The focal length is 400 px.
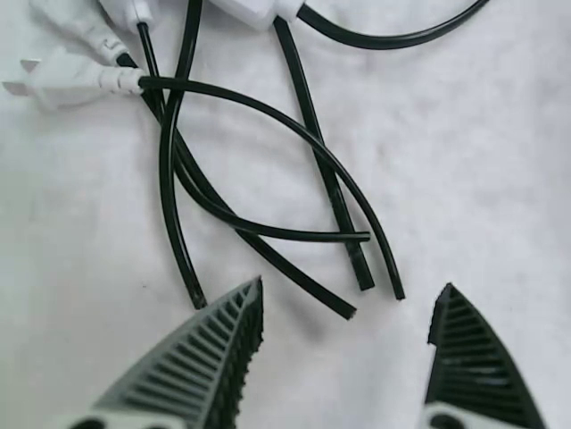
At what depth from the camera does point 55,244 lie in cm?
17.0

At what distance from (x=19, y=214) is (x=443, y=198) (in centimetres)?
18.0

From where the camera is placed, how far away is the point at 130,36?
17.6 centimetres

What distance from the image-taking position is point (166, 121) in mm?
165

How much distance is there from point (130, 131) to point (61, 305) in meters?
0.078

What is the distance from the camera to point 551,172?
17.2 cm

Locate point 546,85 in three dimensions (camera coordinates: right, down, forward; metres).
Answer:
(0.117, -0.054, 0.176)

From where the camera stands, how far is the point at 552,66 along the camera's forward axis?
176 mm

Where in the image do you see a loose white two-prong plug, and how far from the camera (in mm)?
(67, 79), 163 mm

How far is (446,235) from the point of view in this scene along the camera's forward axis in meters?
0.172

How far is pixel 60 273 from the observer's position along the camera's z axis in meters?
0.169

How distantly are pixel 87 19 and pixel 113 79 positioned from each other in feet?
0.113

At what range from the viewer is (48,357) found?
0.167 meters

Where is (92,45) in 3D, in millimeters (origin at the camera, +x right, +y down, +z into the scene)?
(-78, -70, 171)

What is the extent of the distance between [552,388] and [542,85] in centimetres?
12.6
